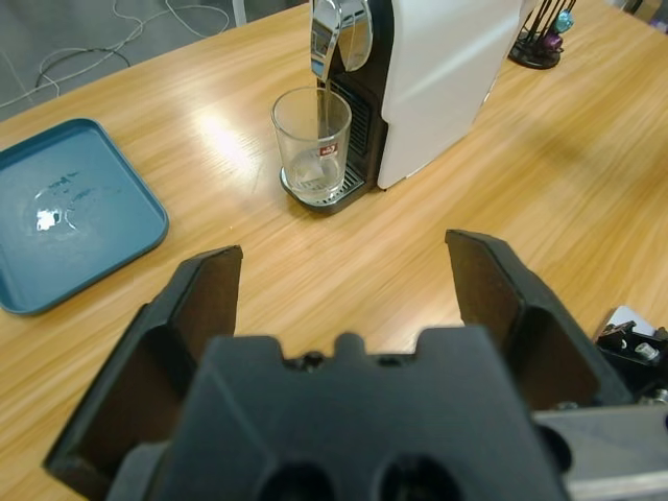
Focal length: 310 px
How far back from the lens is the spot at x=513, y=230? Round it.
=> Approximately 0.37 m.
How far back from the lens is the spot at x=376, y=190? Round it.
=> Approximately 0.39 m.
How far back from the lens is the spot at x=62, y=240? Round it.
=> Approximately 0.32 m.
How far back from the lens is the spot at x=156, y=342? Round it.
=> Approximately 0.07 m.
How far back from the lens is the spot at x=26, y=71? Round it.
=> Approximately 1.57 m.
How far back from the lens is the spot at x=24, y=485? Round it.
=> Approximately 0.23 m.
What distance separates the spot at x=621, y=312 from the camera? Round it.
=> Close to 0.32 m.
